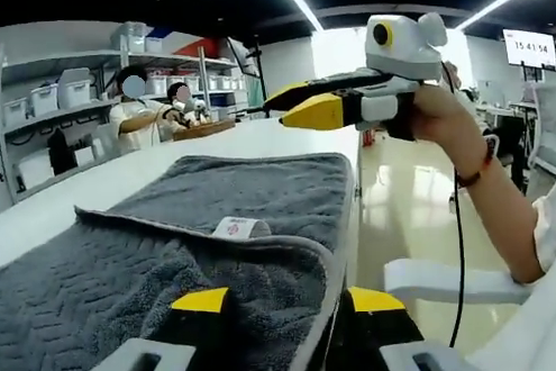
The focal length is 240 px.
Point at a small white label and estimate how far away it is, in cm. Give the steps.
Pixel: (233, 227)
Opposite edges: (216, 228), (269, 228)
Apparent span = 269 - 216 = 53 px
Real span ≈ 3.9 cm
Depth = focal length * real span / apparent span = 240 * 3.9 / 53 = 17.7 cm
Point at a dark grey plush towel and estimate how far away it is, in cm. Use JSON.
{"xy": [98, 287], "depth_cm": 12.1}
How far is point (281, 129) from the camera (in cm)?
88.8
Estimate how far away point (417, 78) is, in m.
0.185
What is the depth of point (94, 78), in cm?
206.3
